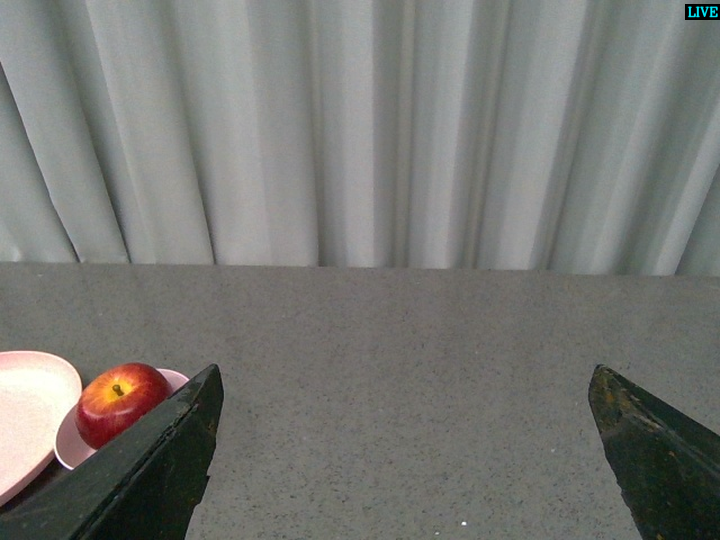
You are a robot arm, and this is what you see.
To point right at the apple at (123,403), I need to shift 206 millimeters left and 208 millimeters down.
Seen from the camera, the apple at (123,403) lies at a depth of 370 millimeters.
